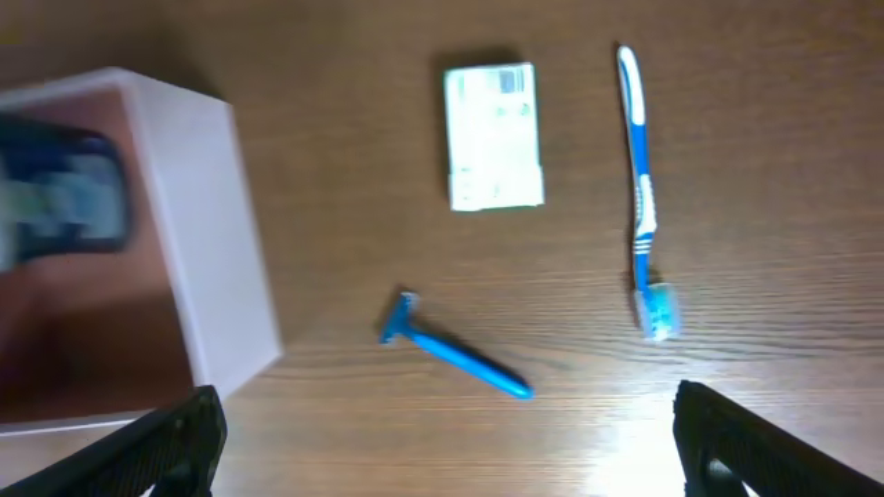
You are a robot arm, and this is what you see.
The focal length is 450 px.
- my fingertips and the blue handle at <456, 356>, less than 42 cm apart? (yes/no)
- Yes
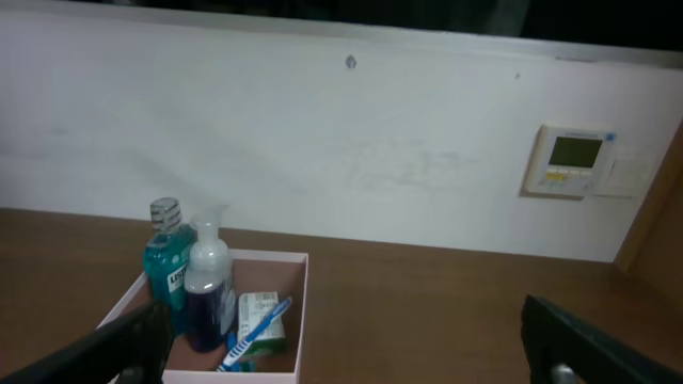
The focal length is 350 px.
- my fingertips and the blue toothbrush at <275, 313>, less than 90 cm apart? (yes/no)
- Yes
